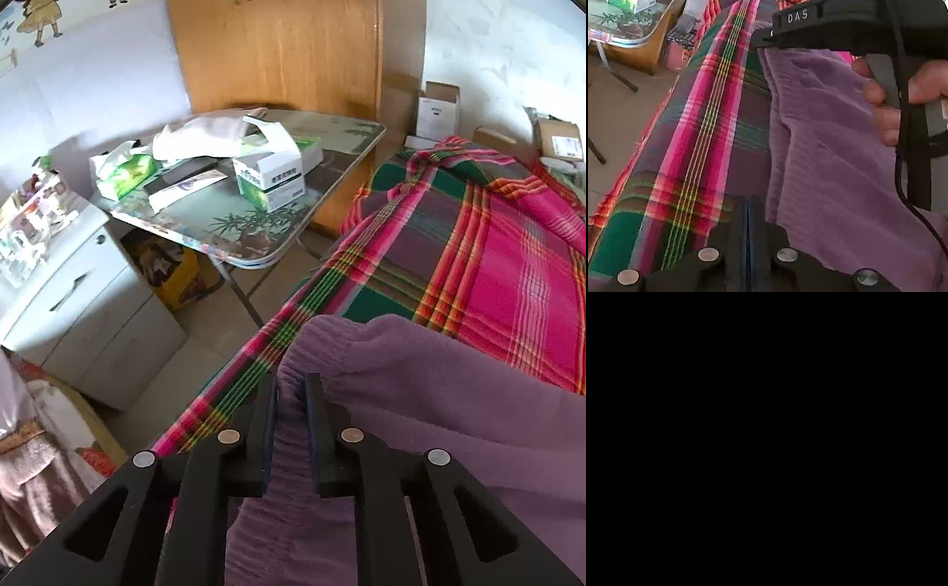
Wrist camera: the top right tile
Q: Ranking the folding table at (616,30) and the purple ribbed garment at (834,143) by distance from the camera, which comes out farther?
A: the folding table
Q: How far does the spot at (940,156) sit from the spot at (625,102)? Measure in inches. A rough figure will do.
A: roughly 42in
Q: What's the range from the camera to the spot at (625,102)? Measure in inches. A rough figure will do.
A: roughly 37in
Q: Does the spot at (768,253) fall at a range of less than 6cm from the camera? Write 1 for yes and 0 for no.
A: 0
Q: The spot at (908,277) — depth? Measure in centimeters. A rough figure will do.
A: roughly 16cm
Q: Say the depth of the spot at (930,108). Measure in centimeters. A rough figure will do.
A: roughly 13cm
